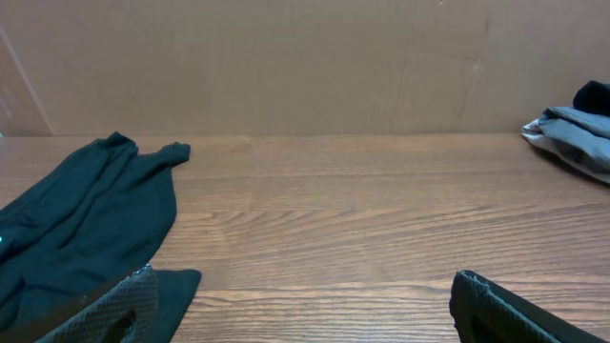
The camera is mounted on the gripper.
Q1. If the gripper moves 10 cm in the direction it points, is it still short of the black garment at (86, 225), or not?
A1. yes

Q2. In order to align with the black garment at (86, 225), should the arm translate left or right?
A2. left

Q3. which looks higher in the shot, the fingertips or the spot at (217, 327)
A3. the fingertips

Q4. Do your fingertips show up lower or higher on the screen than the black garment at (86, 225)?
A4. lower

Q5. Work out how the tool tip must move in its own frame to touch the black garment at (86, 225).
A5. 25.5 cm to the left, then 14.0 cm down, then 22.2 cm forward

